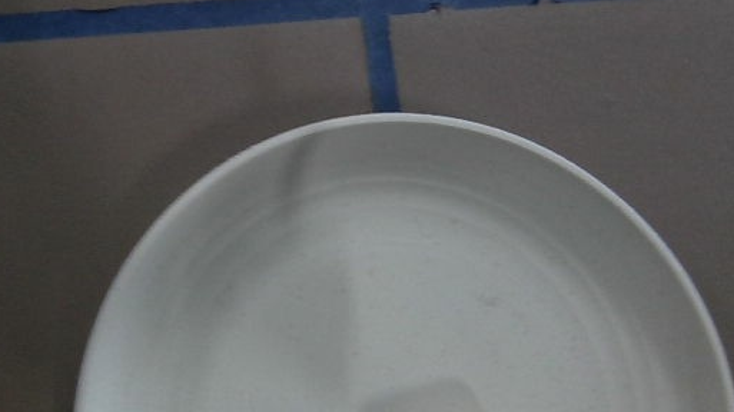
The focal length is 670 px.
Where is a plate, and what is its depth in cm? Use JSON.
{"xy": [253, 341], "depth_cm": 22.5}
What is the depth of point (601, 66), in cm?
24.0
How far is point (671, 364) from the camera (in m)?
0.217
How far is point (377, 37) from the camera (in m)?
0.238
